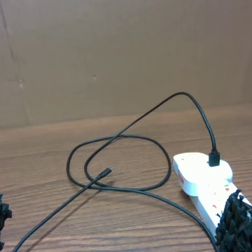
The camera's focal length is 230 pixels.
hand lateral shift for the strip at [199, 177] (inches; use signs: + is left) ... -4
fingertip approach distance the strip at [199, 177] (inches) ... 7
